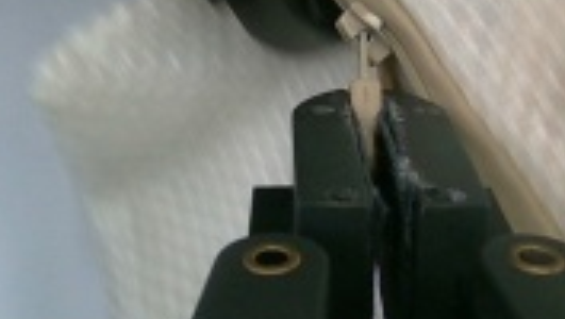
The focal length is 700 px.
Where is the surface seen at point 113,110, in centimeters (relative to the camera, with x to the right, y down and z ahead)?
(-3.4, -1.0, 14.1)

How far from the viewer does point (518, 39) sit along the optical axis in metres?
0.099

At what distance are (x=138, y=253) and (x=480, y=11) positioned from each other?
0.286 feet

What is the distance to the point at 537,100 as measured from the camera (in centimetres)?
9.6

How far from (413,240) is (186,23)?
0.076m

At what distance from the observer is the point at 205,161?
0.472 ft

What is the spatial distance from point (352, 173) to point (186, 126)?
0.240 ft

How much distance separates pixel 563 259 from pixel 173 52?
0.089m

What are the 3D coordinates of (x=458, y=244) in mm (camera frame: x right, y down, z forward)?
(19, 9, 73)

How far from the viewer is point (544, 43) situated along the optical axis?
4.03 inches

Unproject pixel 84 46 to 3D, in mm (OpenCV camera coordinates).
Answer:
(-38, -22, 135)

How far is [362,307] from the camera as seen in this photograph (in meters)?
0.077

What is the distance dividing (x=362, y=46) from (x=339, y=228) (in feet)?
0.113

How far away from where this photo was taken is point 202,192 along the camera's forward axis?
0.141m

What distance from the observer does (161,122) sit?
0.473 feet

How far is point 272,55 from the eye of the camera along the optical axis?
0.135 metres

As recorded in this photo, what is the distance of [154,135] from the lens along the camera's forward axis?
14.6 centimetres
